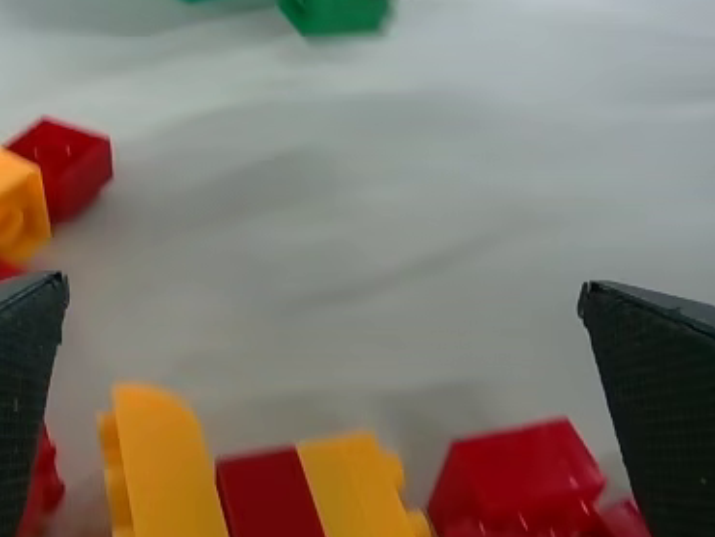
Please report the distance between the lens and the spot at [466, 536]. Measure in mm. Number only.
165
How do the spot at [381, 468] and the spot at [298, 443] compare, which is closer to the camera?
spot at [381, 468]
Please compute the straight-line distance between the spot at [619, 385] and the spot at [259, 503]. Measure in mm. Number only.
93
